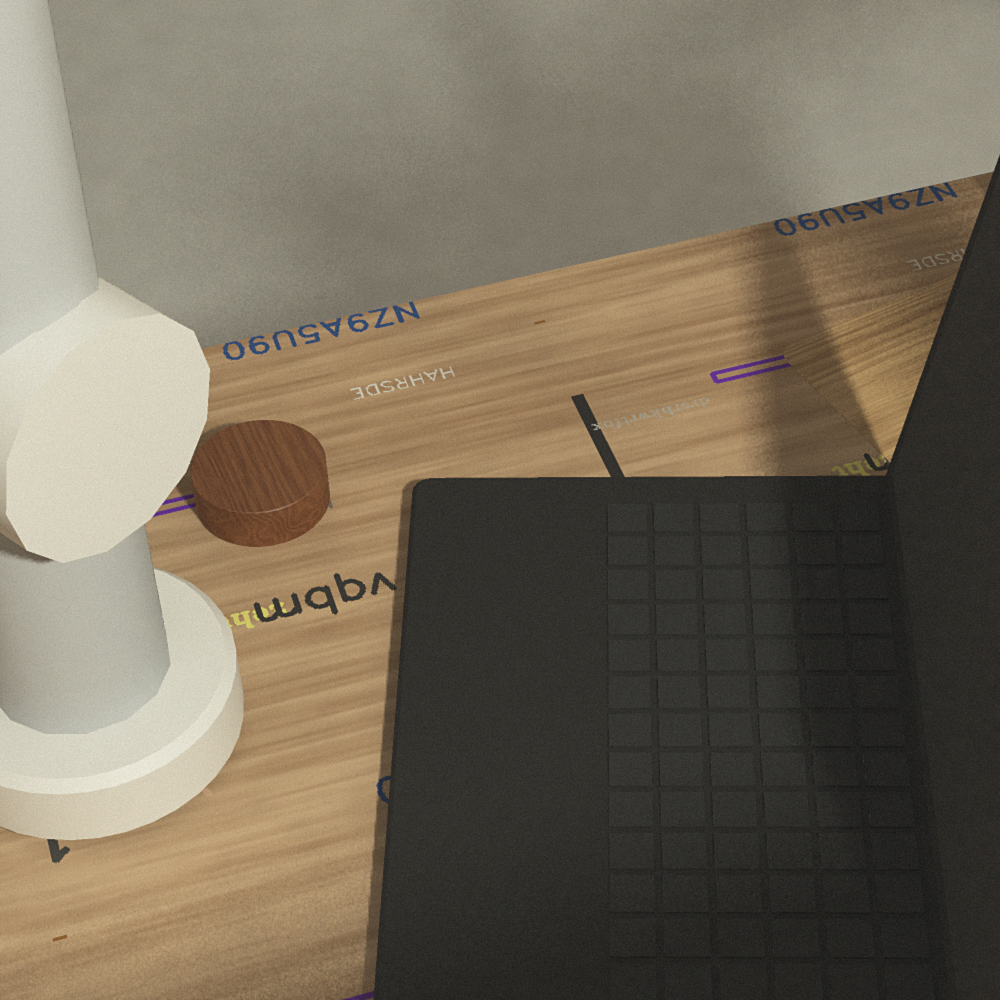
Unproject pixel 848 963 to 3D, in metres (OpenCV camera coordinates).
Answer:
(0.121, 0.161, 0.853)

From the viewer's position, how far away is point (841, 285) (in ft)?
3.717

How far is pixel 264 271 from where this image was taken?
240.8 cm

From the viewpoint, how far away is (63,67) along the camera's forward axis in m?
2.671

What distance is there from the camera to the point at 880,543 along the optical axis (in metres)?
0.996

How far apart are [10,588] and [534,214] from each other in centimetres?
164.7

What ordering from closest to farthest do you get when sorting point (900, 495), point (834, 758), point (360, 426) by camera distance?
1. point (834, 758)
2. point (900, 495)
3. point (360, 426)

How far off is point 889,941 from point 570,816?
0.410 feet

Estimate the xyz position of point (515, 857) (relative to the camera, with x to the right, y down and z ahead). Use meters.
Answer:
(0.006, 0.130, 0.890)

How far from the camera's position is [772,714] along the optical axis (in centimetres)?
93.3

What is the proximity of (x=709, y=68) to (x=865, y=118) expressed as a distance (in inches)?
7.26

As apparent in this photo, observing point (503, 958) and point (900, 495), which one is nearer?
point (503, 958)

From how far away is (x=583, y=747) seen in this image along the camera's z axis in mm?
926

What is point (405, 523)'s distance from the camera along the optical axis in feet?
3.385

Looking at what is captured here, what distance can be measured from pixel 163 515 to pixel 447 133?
5.157 feet

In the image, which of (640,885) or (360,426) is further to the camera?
(360,426)

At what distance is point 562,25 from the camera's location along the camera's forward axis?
2696mm
